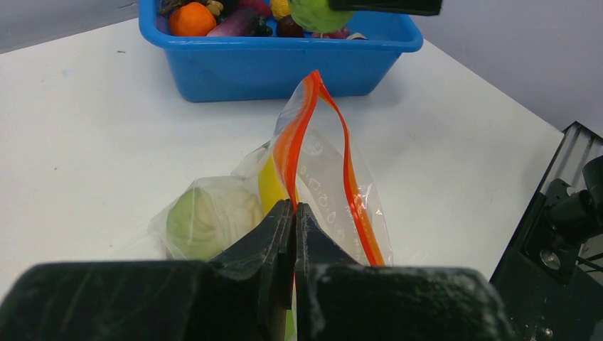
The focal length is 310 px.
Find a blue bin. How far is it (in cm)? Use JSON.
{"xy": [284, 71], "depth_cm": 43.9}
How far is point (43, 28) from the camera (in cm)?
48.3
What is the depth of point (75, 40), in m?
0.478
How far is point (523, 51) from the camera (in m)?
0.653
